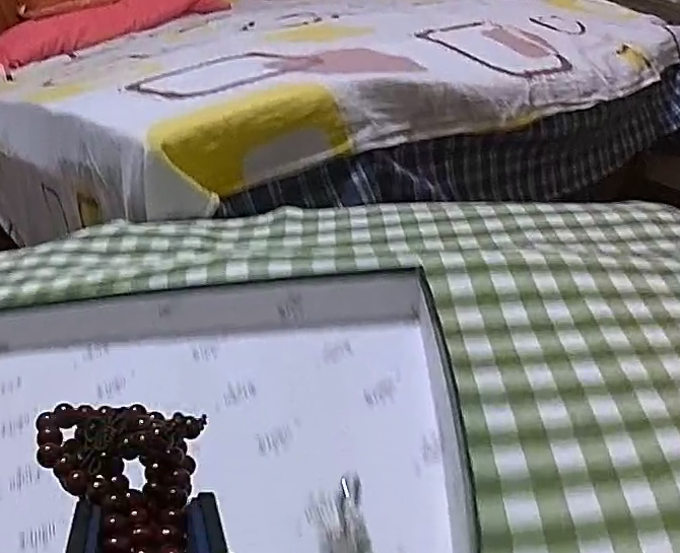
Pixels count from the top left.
Input: how far away is the spot at [551, 396] from the camera in this shot
In inches, please. Format: JSON
Output: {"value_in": 12}
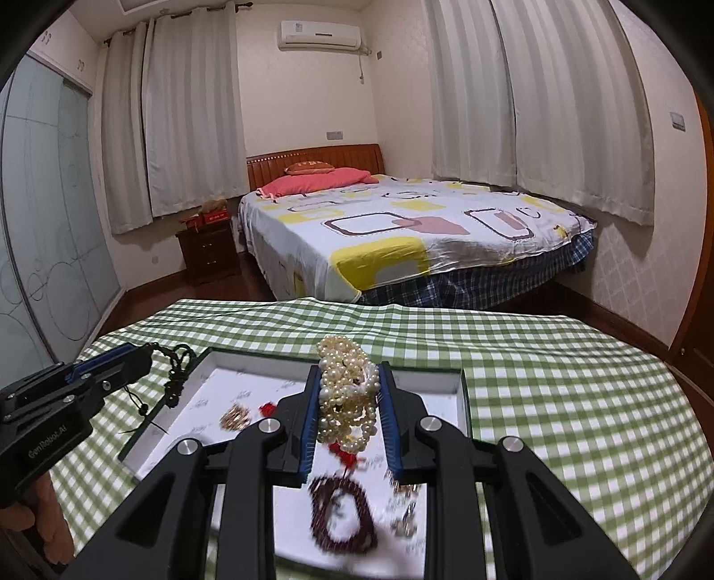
Input: how far away is the spot at [298, 366] from the camera in this shot
In inches, please. Format: JSON
Output: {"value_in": 12}
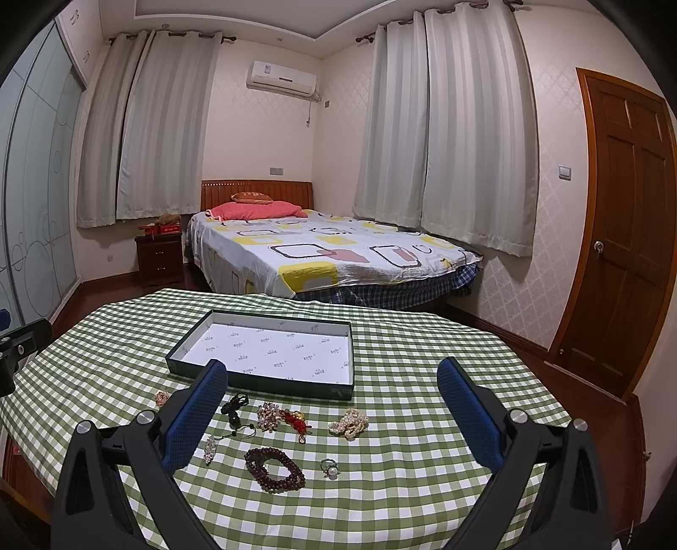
Input: how far away is the spot at [155, 145] from the camera in this shot
In inches, please. Format: JSON
Output: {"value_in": 70}
